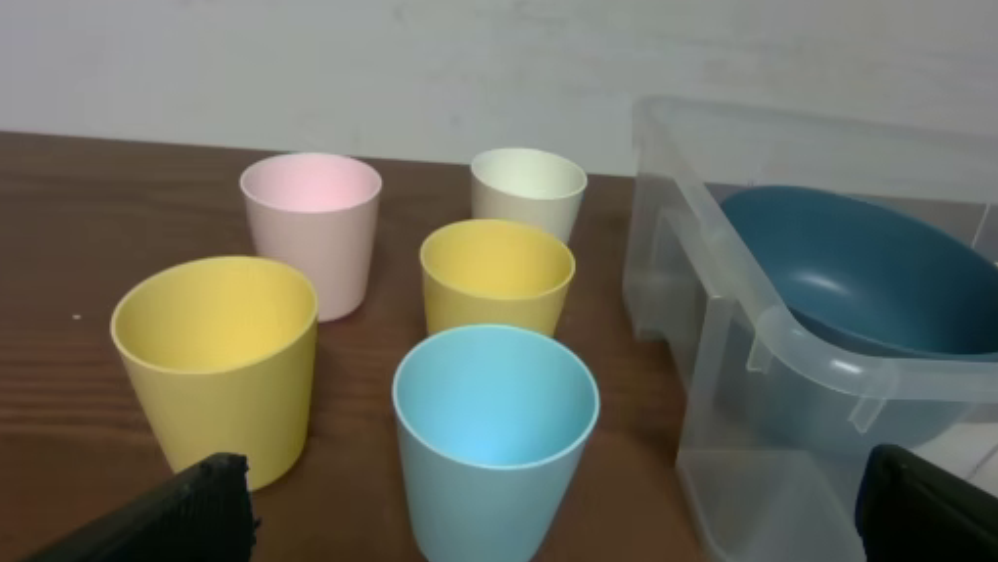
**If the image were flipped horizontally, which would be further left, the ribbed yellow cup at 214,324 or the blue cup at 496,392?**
the blue cup

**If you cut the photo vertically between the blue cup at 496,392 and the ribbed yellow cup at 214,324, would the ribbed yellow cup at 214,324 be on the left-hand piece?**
yes

